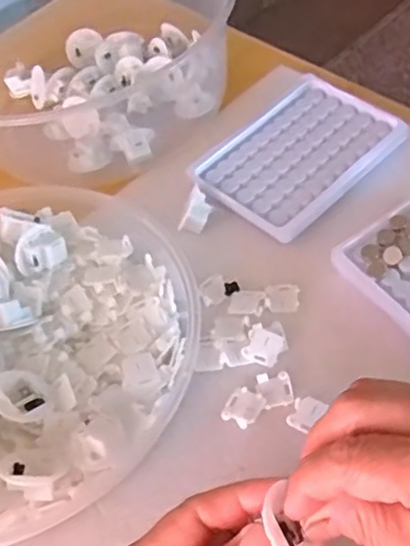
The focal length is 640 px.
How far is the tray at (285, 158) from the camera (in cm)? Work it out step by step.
Opposite edges: (232, 211), (359, 99)
Physical span ≈ 12.0 cm
Apparent span = sqrt((359 - 232)^2 + (211 - 99)^2) = 169 px
Depth = focal length * physical span / apparent span = 640 * 12.0 / 169 = 45.4 cm
